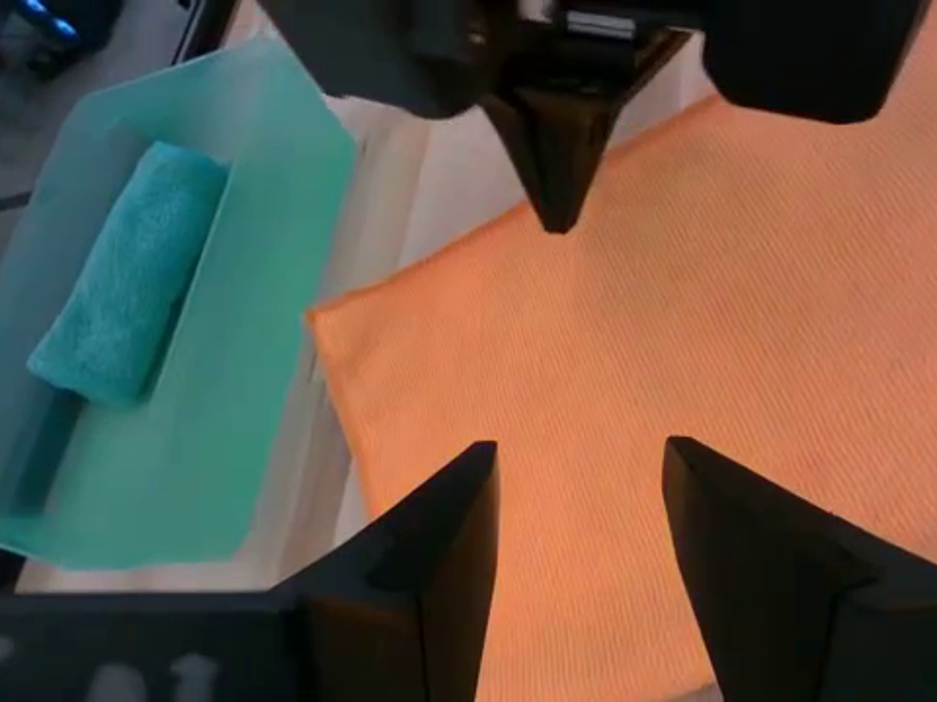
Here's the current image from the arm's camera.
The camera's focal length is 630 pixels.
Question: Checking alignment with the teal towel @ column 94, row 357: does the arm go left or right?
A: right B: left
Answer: B: left

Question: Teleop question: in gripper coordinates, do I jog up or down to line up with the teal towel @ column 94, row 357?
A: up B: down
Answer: B: down

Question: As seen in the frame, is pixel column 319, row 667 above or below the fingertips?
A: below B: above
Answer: A: below

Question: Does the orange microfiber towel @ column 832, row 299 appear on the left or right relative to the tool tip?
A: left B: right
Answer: B: right

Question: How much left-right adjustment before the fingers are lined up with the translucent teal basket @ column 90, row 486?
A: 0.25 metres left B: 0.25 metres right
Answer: A: 0.25 metres left

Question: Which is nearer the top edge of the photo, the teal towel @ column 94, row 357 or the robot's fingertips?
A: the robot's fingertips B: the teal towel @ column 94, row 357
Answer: B: the teal towel @ column 94, row 357

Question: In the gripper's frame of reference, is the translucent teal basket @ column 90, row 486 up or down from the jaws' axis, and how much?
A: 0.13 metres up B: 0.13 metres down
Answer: B: 0.13 metres down

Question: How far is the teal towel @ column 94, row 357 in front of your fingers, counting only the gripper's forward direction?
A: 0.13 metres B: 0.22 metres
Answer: B: 0.22 metres

